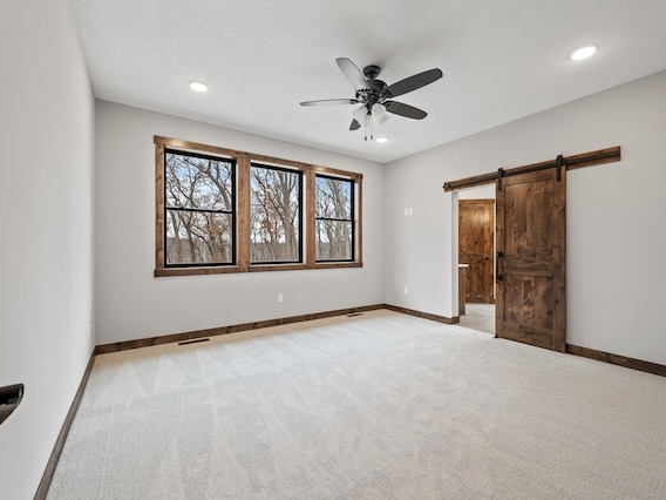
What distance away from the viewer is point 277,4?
2224 millimetres

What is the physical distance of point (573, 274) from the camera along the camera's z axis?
354 cm

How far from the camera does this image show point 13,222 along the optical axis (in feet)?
4.31

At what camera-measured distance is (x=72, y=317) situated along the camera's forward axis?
241 centimetres

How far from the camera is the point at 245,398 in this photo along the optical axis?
260 cm

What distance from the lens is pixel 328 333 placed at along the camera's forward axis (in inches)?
174

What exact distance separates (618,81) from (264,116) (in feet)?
12.2

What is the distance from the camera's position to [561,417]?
2.22 meters

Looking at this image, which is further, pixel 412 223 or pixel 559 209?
pixel 412 223

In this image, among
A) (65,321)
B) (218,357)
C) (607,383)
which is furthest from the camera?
(218,357)

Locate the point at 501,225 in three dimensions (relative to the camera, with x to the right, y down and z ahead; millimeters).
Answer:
(2204, -312, 4235)

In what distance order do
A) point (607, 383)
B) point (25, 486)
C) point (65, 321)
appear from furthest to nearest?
point (607, 383) > point (65, 321) > point (25, 486)

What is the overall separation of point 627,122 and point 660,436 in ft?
9.18

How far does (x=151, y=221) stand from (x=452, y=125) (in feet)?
12.7

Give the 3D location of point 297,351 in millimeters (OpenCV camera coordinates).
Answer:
(-388, 1126, 3704)

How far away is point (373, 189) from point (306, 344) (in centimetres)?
324

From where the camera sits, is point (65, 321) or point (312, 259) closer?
point (65, 321)

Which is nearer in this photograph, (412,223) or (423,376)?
(423,376)

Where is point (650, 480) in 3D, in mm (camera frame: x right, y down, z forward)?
(1600, 1162, 1598)

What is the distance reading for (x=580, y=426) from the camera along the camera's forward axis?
2.10 m

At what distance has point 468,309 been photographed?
6275 millimetres

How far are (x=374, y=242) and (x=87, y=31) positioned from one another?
4.62 meters

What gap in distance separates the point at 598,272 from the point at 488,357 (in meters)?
1.44
